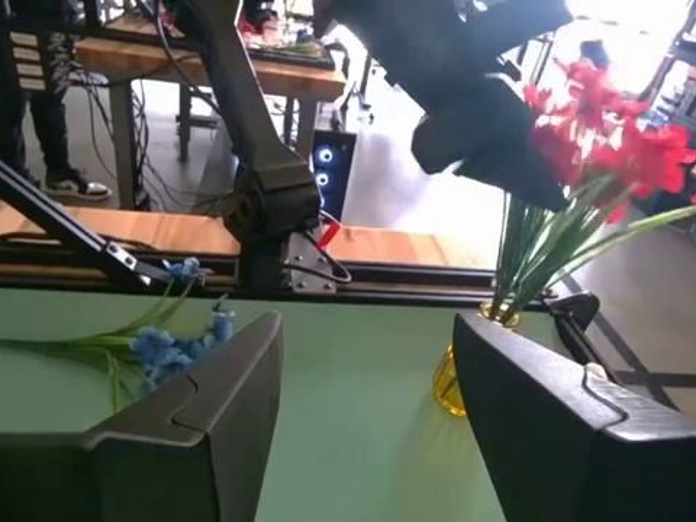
Relative to the camera, point <364, 32> sits at a depth of 31 centimetres.
By my estimate, point <29, 55> is 155 centimetres from the camera.
The distance between the camera and point <640, 329> comes out to 209 centimetres.
In camera coordinates, point <353, 369> has a depth of 48 centimetres.
The range from the camera to point <641, 261> is 261 centimetres.
